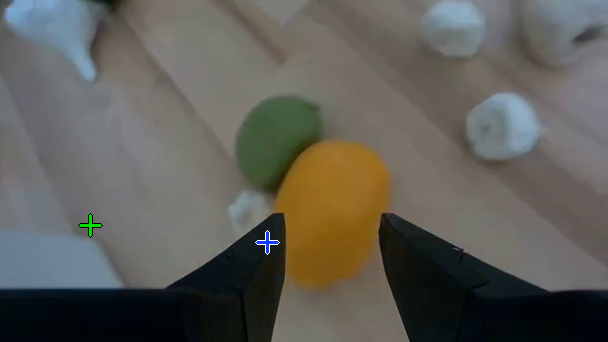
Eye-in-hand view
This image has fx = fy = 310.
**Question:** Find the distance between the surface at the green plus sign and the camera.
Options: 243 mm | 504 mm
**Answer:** 243 mm

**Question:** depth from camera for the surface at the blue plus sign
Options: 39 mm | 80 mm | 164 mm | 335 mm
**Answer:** 80 mm

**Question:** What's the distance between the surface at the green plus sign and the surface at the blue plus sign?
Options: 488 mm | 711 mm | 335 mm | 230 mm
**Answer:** 230 mm

